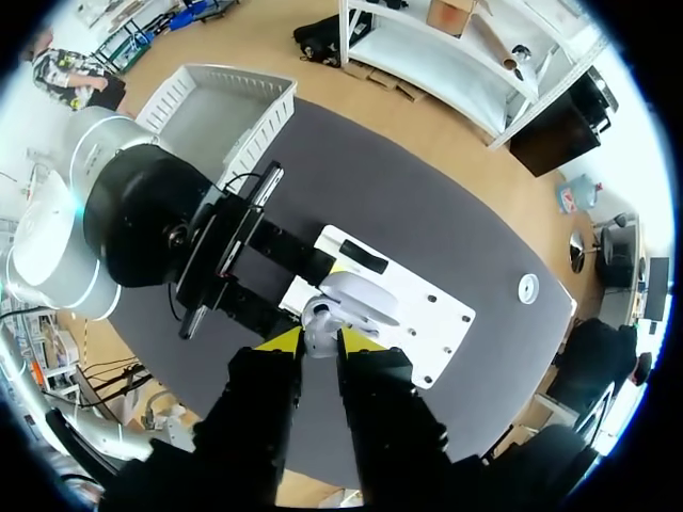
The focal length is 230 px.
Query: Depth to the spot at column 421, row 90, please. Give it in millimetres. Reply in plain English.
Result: 1113 mm from the camera.
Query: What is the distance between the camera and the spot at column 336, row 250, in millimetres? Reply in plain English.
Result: Close to 329 mm.
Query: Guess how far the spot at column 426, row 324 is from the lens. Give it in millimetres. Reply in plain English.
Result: Around 317 mm.
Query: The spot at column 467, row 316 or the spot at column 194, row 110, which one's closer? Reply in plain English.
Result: That's the spot at column 467, row 316.
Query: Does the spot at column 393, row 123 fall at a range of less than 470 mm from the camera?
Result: no
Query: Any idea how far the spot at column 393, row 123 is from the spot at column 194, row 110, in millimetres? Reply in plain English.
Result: Roughly 1129 mm.
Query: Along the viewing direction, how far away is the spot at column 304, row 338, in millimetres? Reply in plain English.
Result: Around 107 mm.
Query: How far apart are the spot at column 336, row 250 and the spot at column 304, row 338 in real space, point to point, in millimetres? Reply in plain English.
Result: Roughly 227 mm.
